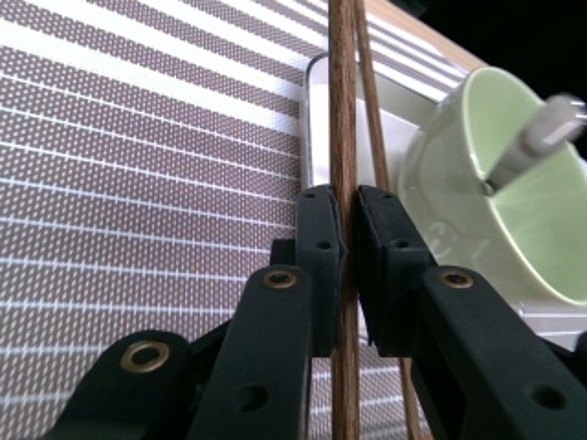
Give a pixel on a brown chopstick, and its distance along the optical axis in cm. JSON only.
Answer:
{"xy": [343, 110], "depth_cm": 10.1}

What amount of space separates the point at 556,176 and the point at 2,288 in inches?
10.31

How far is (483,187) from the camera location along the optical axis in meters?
0.147

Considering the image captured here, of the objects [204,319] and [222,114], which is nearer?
[204,319]

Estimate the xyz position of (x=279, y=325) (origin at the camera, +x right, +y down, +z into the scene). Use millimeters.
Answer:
(-2, 15, 58)

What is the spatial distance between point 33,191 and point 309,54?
6.32 inches

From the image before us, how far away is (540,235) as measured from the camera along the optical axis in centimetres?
22.5

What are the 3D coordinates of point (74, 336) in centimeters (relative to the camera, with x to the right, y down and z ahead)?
(-6.4, 3.4, 11.9)

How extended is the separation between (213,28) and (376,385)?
185mm

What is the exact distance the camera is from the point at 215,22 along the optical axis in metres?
0.198

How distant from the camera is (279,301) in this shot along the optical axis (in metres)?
0.063

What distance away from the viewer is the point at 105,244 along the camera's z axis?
0.434ft

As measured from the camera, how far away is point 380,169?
190 mm

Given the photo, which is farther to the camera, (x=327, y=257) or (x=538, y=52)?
(x=538, y=52)

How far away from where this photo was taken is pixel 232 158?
175 millimetres

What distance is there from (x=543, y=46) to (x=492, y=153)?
110.4cm

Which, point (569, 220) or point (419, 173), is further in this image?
point (569, 220)

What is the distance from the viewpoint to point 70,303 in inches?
4.79
